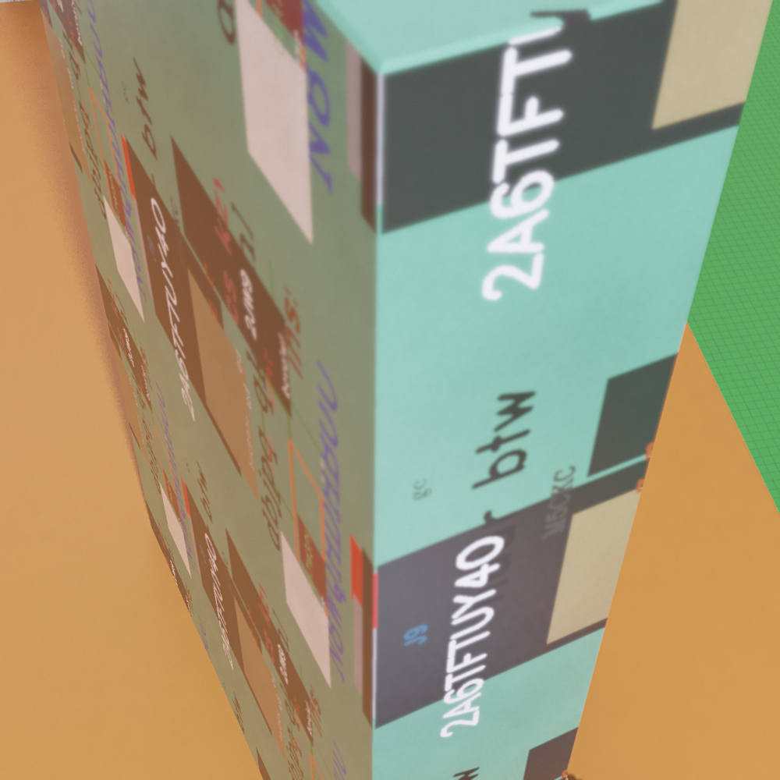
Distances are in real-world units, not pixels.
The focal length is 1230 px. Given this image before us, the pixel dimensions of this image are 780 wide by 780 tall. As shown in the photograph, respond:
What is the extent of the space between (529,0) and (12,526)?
38.0cm

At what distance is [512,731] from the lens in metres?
0.251

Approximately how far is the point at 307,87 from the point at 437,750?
14.5 centimetres

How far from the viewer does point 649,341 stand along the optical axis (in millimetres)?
176

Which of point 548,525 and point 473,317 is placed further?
point 548,525

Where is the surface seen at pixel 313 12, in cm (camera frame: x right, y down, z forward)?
(-0.8, -4.1, 13.2)

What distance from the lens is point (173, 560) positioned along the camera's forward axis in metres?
0.430

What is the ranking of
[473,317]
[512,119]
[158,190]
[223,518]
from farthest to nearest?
[223,518], [158,190], [473,317], [512,119]

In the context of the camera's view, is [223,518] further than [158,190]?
Yes

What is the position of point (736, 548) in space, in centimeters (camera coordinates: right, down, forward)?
(13.0, 5.9, 46.1)

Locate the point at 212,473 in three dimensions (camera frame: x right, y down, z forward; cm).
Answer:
(-4.2, 2.0, 29.3)

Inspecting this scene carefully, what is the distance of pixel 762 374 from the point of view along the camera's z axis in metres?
1.677

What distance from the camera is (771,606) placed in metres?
0.444

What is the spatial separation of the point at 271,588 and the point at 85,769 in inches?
6.58

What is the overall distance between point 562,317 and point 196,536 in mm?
215

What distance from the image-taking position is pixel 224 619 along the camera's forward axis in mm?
358

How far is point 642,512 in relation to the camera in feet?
1.548

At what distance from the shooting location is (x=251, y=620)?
1.019 feet

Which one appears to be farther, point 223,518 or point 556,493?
point 223,518

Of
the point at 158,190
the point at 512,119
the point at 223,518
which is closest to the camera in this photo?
the point at 512,119

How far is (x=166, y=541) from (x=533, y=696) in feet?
0.709

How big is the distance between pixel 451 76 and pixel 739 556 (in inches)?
14.47

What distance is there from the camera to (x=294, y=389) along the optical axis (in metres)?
0.193
